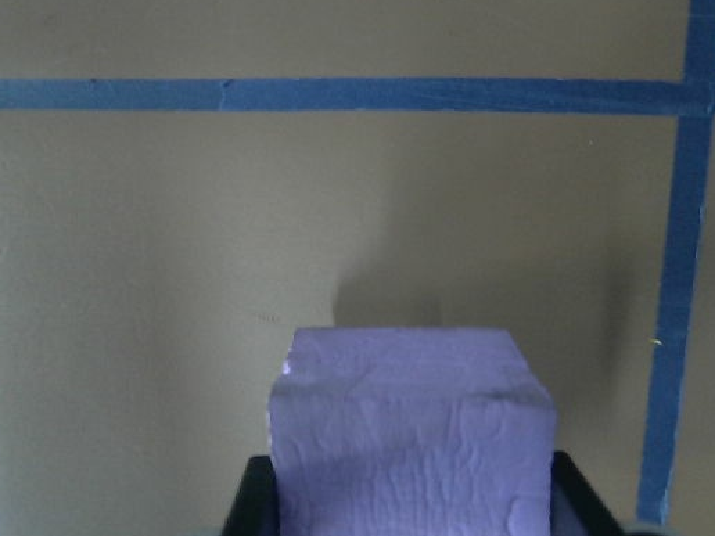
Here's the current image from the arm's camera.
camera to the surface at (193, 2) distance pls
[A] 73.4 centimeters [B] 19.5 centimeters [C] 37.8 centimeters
B
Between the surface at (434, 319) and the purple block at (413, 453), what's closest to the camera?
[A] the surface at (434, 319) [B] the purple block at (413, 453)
B
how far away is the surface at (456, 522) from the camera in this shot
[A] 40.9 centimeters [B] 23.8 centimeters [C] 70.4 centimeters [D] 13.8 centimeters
D
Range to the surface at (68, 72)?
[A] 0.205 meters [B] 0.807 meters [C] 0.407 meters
A
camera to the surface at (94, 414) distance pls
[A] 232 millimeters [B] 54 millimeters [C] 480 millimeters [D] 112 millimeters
A
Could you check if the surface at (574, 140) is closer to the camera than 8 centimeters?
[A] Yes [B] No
B
